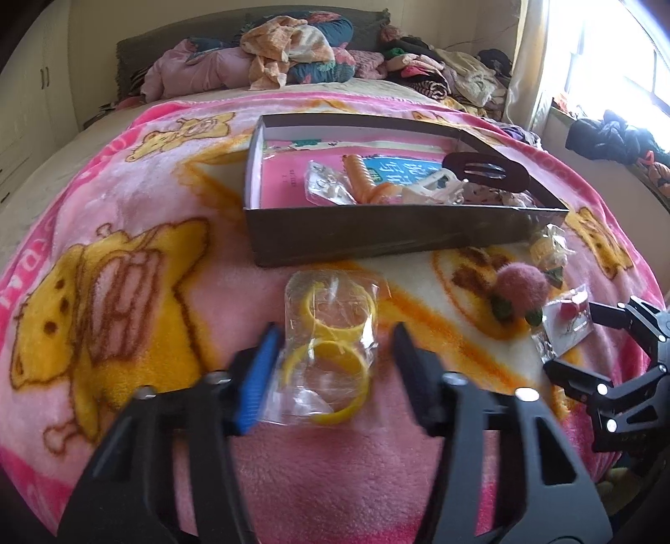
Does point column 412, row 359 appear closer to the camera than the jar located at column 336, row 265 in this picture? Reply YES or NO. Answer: No jar in view, so I can't say.
Not the pixel distance, the real one: how far is point column 171, row 80 from the dark box located at column 377, row 239 in inches? Answer: 57.0 inches
